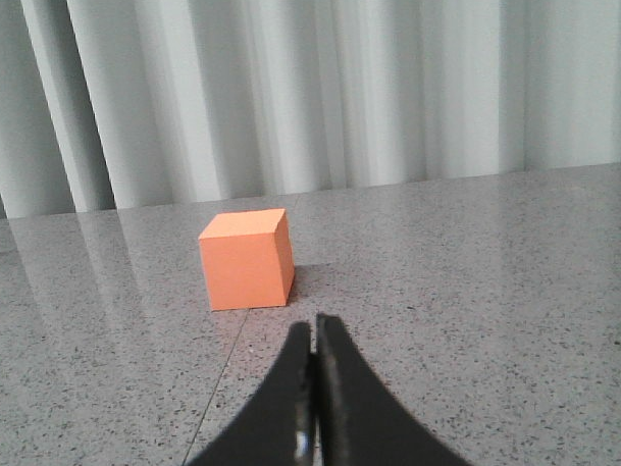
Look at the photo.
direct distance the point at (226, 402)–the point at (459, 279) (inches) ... 8.2
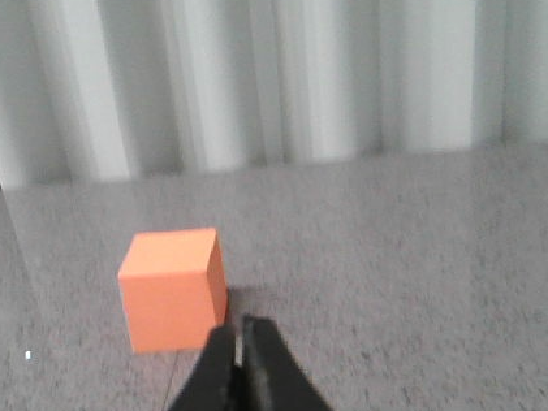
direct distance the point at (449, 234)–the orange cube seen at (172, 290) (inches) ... 9.9
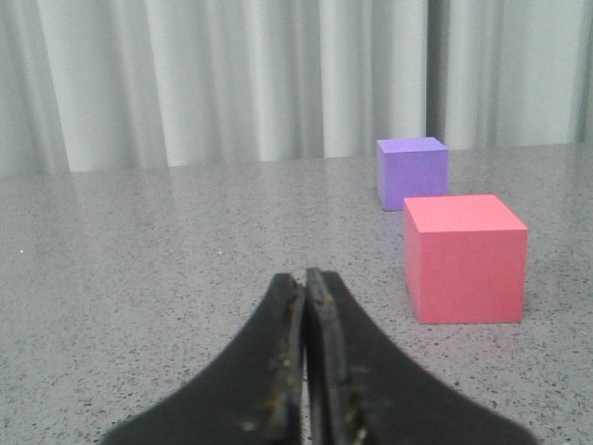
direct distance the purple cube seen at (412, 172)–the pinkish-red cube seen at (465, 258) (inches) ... 7.9
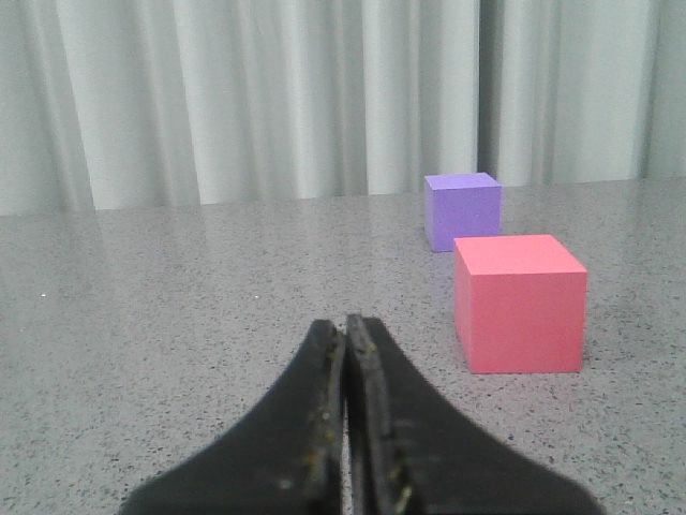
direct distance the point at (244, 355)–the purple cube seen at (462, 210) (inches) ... 9.5
